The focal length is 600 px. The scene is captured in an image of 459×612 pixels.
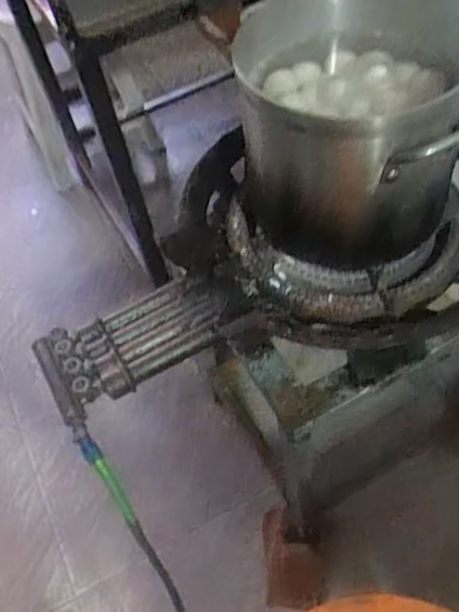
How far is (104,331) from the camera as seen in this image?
82.3 centimetres

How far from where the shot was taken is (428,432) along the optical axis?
48.31 inches

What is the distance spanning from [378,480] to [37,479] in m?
0.761

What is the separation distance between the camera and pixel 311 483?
1265mm

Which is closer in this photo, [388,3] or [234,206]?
[388,3]

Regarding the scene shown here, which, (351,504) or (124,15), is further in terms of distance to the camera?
(351,504)

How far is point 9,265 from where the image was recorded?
1.933 m

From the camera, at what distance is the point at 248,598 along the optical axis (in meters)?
1.198

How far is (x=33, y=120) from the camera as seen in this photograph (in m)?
2.080

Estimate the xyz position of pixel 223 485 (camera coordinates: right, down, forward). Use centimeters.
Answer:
(-1.3, 39.0, 131.4)

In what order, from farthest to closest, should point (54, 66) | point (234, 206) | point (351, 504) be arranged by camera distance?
point (54, 66) > point (351, 504) > point (234, 206)

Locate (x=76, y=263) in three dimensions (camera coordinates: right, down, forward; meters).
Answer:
(-0.472, -0.131, 1.889)

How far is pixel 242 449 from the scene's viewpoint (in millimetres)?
1336

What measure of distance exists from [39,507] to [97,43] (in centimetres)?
96.8

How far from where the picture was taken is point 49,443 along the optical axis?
1437 mm

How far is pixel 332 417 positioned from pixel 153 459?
1.378 ft

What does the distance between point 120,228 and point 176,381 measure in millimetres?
479

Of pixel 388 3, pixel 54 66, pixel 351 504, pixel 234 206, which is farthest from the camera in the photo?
pixel 54 66

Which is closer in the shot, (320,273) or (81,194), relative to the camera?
(320,273)

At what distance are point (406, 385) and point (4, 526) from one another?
925mm

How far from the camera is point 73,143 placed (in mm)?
1878

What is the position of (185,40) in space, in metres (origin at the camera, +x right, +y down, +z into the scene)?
(-0.153, -0.923, 2.117)

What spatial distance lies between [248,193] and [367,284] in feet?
0.664
